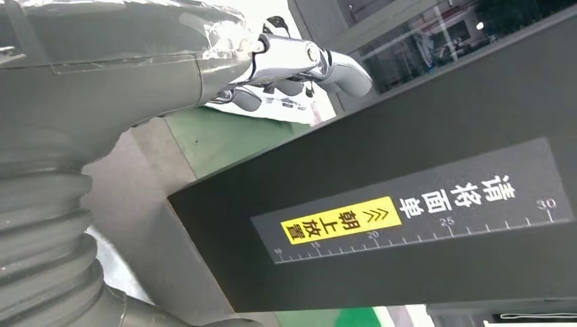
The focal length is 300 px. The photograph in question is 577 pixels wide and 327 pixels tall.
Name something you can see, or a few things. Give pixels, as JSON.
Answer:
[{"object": "column", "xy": [408, 225]}]

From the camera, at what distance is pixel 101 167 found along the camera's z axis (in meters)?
0.251
